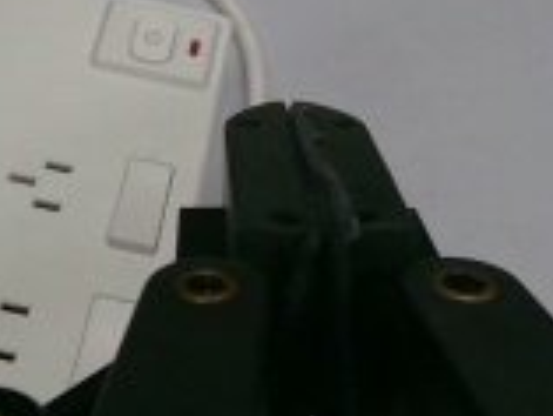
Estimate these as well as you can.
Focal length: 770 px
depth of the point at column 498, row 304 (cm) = 7
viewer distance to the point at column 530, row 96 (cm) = 30
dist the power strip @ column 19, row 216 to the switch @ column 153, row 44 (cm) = 7
